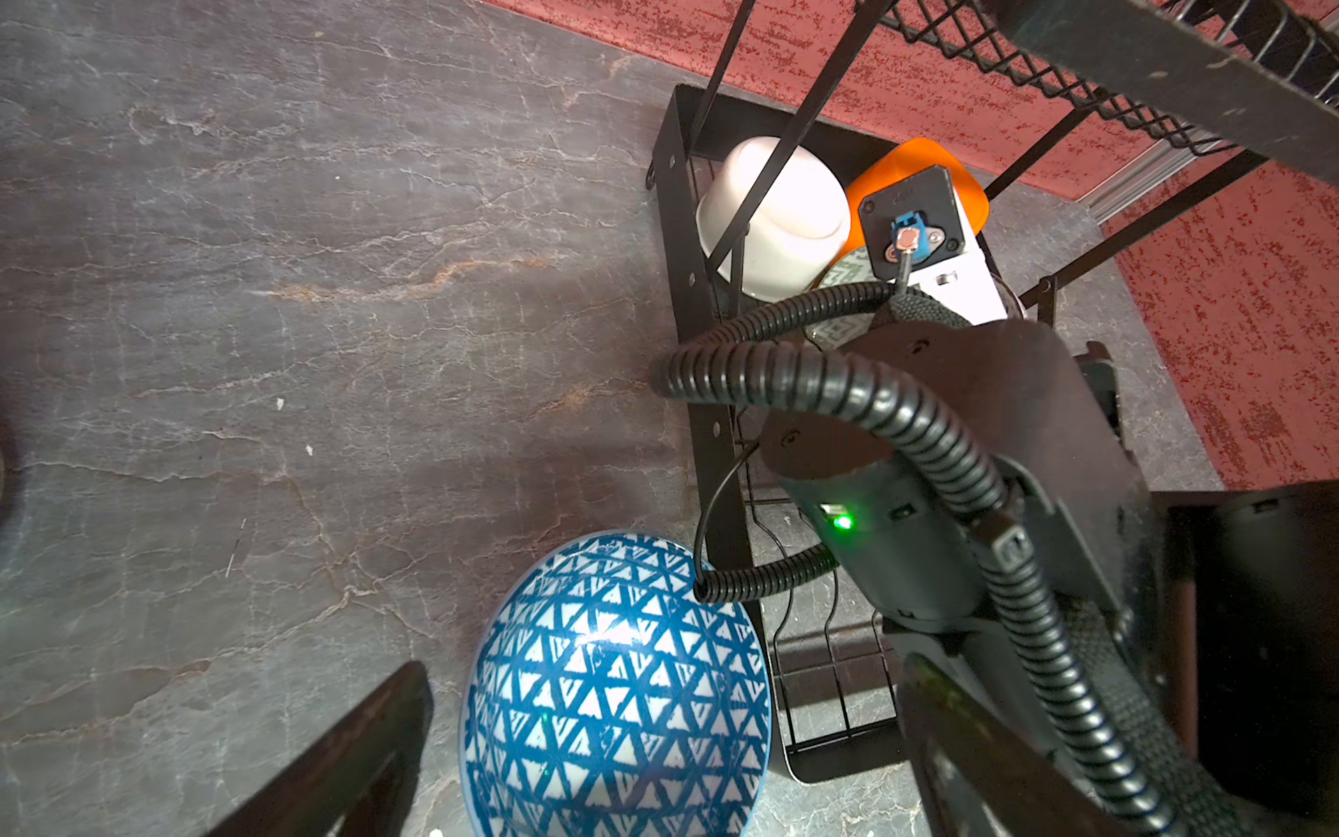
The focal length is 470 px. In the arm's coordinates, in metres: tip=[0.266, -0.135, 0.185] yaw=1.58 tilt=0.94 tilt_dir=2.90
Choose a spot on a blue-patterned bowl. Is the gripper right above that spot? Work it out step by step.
Blue-patterned bowl: pixel (616, 719)
Where the gripper would land: (571, 671)
Gap right in the image ~ 0.019 m
Gap up in the image ~ -0.016 m
Image right, in the arm's axes = (cos(yaw), sin(yaw)) = (cos(1.58), sin(1.58)) = (-0.009, 1.000)
Image up, in the arm's axes = (-sin(yaw), cos(yaw)) = (-1.000, -0.009)
Move = gap right * image right + gap up * image up = 0.019 * (-0.009, 1.000) + (-0.016) * (-1.000, -0.009) = (0.016, 0.019) m
Goal = tip + move = (0.266, -0.135) + (0.016, 0.019) = (0.282, -0.116) m
Distance to move = sqrt(0.016**2 + 0.019**2) = 0.025 m
Lined up (within 0.02 m)? 0.025 >= 0.02, so no
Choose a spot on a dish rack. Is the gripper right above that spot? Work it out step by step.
Dish rack: pixel (830, 658)
Where the gripper would land: (571, 671)
Gap right in the image ~ 0.172 m
Gap up in the image ~ 0.001 m
Image right, in the arm's axes = (cos(yaw), sin(yaw)) = (cos(1.58), sin(1.58)) = (-0.009, 1.000)
Image up, in the arm's axes = (-sin(yaw), cos(yaw)) = (-1.000, -0.009)
Move = gap right * image right + gap up * image up = 0.172 * (-0.009, 1.000) + 0.001 * (-1.000, -0.009) = (-0.003, 0.172) m
Goal = tip + move = (0.266, -0.135) + (-0.003, 0.172) = (0.263, 0.037) m
Distance to move = sqrt((-0.003)**2 + 0.172**2) = 0.172 m
Lined up (within 0.02 m)? 0.172 >= 0.02, so no
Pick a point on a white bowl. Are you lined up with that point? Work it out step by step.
White bowl: pixel (802, 219)
Where the gripper would land: (571, 671)
Gap right in the image ~ 0.135 m
Gap up in the image ~ 0.255 m
Image right, in the arm's axes = (cos(yaw), sin(yaw)) = (cos(1.58), sin(1.58)) = (-0.009, 1.000)
Image up, in the arm's axes = (-sin(yaw), cos(yaw)) = (-1.000, -0.009)
Move = gap right * image right + gap up * image up = 0.135 * (-0.009, 1.000) + 0.255 * (-1.000, -0.009) = (-0.256, 0.133) m
Goal = tip + move = (0.266, -0.135) + (-0.256, 0.133) = (0.010, -0.002) m
Distance to move = sqrt((-0.256)**2 + 0.133**2) = 0.288 m
Lined up (within 0.02 m)? 0.288 >= 0.02, so no
